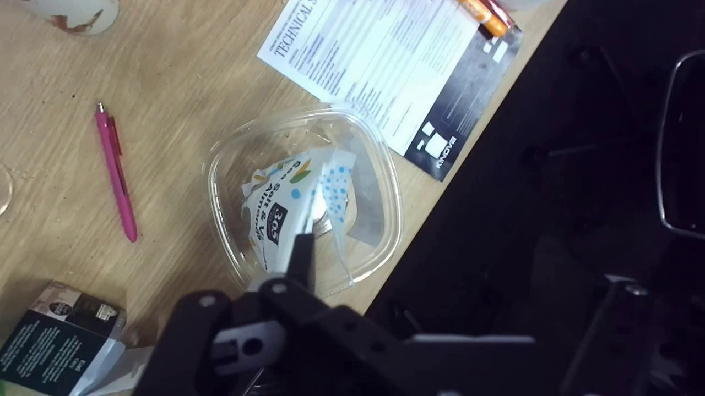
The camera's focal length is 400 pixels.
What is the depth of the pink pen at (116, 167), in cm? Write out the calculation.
Actual size ~ 13.8 cm
Edges: (101, 103), (134, 241)
Size in the image = sqrt((134 - 101)**2 + (241 - 103)**2) = 142 px
Depth = focal length * actual size / size in the image = 400 * 13.8 / 142 = 38.9 cm
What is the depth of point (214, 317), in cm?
10.0
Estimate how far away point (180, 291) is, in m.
0.444
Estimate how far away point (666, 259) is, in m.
1.944
